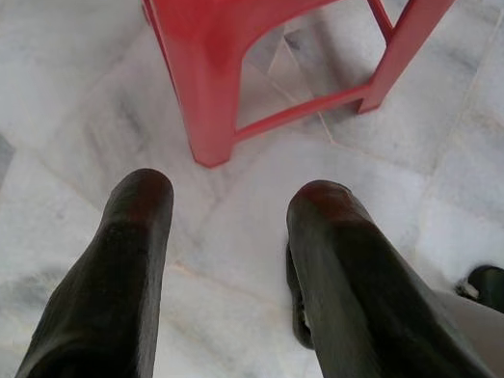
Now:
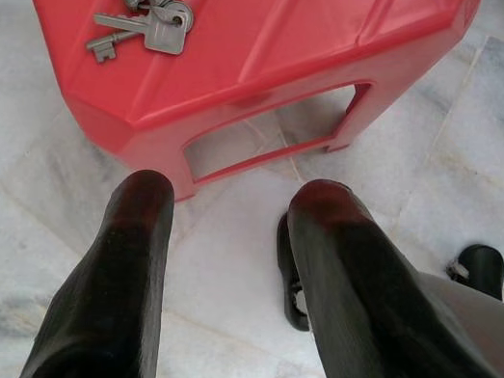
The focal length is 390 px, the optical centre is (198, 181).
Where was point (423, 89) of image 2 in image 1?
[449, 50]
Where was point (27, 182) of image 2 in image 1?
[65, 154]
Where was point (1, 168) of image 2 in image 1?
[39, 141]
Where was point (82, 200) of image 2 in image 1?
[119, 169]
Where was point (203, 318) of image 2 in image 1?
[242, 282]
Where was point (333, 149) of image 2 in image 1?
[364, 110]
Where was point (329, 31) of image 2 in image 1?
out of view
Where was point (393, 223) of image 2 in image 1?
[428, 181]
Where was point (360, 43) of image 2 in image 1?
out of view
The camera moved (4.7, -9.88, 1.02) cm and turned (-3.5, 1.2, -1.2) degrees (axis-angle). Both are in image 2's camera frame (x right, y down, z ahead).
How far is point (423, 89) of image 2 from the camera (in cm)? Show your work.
Same point in image 1: (449, 50)
Lens distortion: too large to triangulate
Estimated depth ~ 62.1 cm
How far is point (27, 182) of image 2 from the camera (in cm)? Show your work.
Same point in image 1: (65, 154)
Lens distortion: small
Without the rotation = (65, 154) rotated by (3.5, -1.2, 1.2) degrees = (56, 127)
Disparity in y = 127 - 182 = -55 px
Pixels from centre = 127 - 181 = -54 px
Depth = (focal length * move down - pixels from centre * move ahead) / disparity = (390 * (-9.88) - (-54) * 1.02) / (-55) = (-3853.2 - (-55.08)) / (-55) = -3798.12 / (-55) = 69.1 cm
